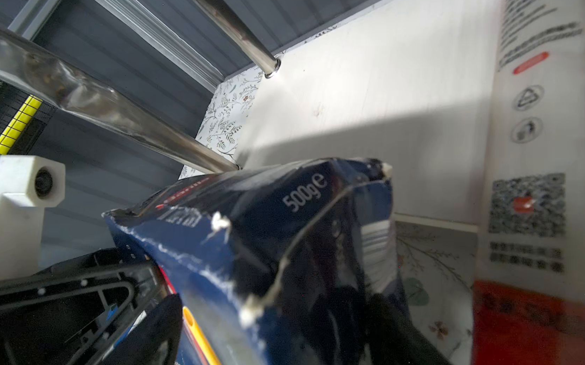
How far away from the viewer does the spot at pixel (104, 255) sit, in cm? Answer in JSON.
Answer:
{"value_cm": 19.5}
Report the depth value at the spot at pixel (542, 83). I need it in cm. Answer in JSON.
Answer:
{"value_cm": 11.0}
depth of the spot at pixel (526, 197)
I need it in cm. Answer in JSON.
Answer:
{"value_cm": 10.2}
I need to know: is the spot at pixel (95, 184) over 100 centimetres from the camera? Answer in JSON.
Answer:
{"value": false}
